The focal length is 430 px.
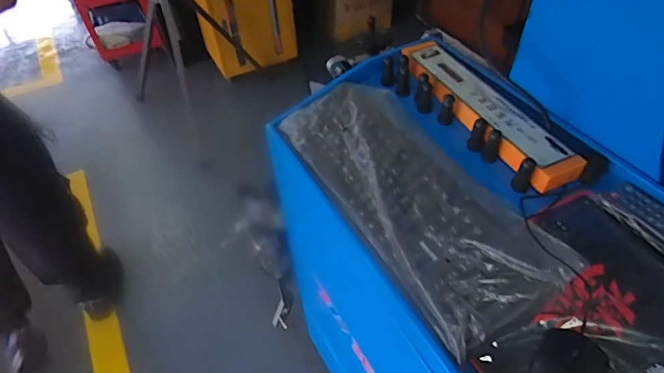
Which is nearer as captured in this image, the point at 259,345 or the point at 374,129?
the point at 374,129

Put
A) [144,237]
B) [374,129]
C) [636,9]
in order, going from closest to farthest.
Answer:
[636,9] < [374,129] < [144,237]

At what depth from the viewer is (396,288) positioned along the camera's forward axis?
48.8 cm

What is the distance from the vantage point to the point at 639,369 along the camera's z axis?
405mm

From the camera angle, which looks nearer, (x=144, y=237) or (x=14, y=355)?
(x=14, y=355)

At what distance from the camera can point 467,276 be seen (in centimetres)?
48.0

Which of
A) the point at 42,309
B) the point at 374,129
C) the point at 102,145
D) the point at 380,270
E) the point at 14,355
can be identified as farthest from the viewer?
the point at 102,145

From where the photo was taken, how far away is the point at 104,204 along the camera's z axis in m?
1.91

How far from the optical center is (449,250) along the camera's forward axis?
50.2 centimetres

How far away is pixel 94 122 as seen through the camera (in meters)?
2.20

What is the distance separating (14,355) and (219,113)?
4.592ft

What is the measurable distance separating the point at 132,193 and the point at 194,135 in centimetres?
42.7

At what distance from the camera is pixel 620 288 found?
1.470 ft

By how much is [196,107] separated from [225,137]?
9.53 inches

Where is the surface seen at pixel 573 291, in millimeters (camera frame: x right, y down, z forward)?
(256, 112, 455)

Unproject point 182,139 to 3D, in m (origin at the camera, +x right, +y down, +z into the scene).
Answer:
(-0.766, -0.238, 2.187)

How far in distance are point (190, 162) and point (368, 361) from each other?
1631 millimetres

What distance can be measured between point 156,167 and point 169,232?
19.77 inches

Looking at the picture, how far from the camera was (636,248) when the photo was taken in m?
0.47

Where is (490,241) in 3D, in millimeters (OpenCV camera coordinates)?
(180, 63, 488)

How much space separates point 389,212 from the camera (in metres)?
0.55

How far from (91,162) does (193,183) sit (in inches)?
20.67

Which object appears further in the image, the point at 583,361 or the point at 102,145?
the point at 102,145
